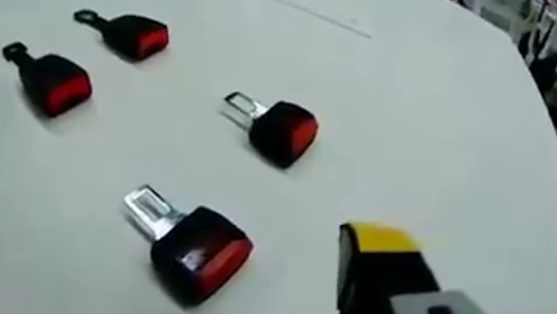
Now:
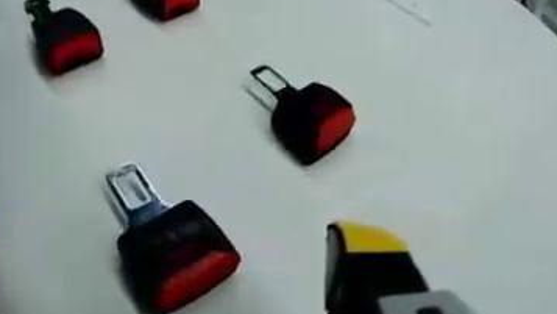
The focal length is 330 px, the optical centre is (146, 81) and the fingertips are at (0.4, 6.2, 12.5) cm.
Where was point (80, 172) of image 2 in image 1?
[97, 197]
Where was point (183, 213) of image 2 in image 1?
[199, 217]
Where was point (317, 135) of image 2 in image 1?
[290, 143]
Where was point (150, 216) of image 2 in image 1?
[172, 224]
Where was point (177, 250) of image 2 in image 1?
[201, 247]
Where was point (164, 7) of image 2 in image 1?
[139, 47]
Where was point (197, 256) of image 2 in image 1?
[219, 249]
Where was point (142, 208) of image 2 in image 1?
[163, 219]
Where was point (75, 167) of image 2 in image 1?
[91, 194]
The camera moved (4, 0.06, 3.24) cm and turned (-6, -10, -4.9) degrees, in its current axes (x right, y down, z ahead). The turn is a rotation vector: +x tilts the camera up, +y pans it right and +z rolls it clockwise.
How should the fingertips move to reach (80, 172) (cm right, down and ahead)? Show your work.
Match in image 1: (97, 197)
Lens distortion: small
With the camera's turn undone = (97, 197) rotated by (6, 10, 4.9) degrees = (148, 156)
Parallax in x = 148 - 80 = 68 px
Pixels from centre = 148 - 146 = 2 px
Depth = (focal length * move right - pixels from centre * move ahead) / parallax = (330 * 4 - 2 * 3.24) / 68 = (1320 - 6.48) / 68 = 1313.52 / 68 = 19.3 cm
Right of the camera ≈ -4.0 cm
Down from the camera ≈ 5.5 cm
Offset = (right, down, depth) - fingertips = (-4.0, 5.5, 19.3) - (0.4, 6.2, 12.5) = (-4.4, -0.7, 6.8) cm
Between the fingers? no
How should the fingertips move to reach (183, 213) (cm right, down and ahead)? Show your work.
Match in image 1: (199, 217)
Lens distortion: small
With the camera's turn undone = (199, 217) rotated by (6, 10, 4.9) degrees = (246, 189)
Parallax in x = 246 - 183 = 63 px
Pixels from centre = 246 - 146 = 100 px
Depth = (focal length * move right - pixels from centre * move ahead) / parallax = (330 * 4 - 100 * 3.24) / 63 = (1320 - 324) / 63 = 996 / 63 = 15.8 cm
Right of the camera ≈ 1.9 cm
Down from the camera ≈ 6.7 cm
Offset = (right, down, depth) - fingertips = (1.9, 6.7, 15.8) - (0.4, 6.2, 12.5) = (1.5, 0.5, 3.3) cm
Between the fingers? no
